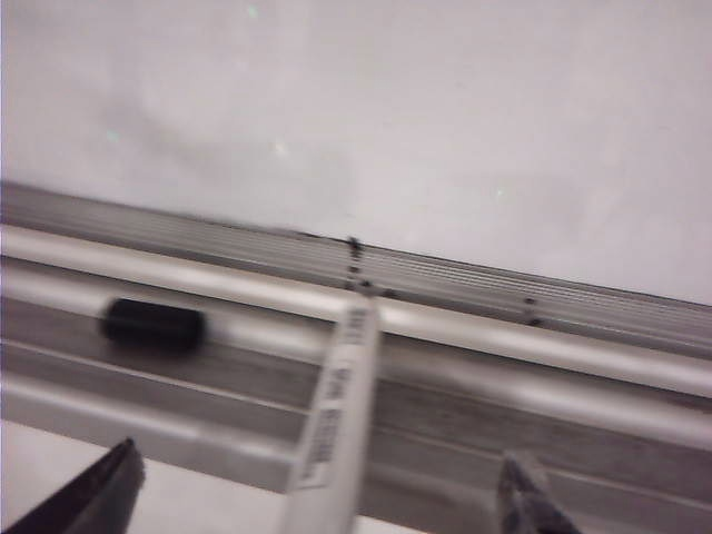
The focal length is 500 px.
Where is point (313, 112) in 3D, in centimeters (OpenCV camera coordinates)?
(-1.6, -5.0, 16.6)

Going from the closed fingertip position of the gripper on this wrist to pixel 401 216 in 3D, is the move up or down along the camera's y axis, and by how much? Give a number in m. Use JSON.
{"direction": "up", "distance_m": 0.054}

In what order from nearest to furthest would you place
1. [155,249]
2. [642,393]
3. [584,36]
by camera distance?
[584,36], [642,393], [155,249]

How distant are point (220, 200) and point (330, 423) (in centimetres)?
10.4

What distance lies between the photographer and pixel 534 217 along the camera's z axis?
16.4 centimetres

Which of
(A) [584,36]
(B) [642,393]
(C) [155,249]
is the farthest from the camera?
(C) [155,249]

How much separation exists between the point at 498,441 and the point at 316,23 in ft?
0.45

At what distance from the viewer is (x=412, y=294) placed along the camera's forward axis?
181 millimetres

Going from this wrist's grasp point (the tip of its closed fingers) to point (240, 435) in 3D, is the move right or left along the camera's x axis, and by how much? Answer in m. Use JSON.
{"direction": "left", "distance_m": 0.026}

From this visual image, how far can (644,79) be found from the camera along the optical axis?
0.458 feet

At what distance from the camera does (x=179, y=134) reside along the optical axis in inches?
7.15

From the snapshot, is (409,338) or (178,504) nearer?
(178,504)

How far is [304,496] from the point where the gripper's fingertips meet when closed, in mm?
9

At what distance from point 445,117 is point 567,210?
4.9 cm

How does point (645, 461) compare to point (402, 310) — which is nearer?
point (645, 461)

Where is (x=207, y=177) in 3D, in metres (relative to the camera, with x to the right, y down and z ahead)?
(-0.057, -0.032, 0.186)

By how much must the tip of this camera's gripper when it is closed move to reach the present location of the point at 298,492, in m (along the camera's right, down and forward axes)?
(-0.004, 0.008, 0.005)

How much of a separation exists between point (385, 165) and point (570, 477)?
0.357 feet

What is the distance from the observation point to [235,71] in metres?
0.17

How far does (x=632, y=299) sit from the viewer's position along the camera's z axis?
16.6cm

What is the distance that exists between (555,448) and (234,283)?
4.95 inches

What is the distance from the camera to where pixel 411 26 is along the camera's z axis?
0.486 ft

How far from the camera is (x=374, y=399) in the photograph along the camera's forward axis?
16.6cm

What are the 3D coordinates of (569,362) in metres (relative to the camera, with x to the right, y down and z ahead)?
(0.072, 0.034, 0.176)

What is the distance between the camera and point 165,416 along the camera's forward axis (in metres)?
0.15

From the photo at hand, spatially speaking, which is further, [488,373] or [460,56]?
[488,373]

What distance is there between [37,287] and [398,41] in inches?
6.78
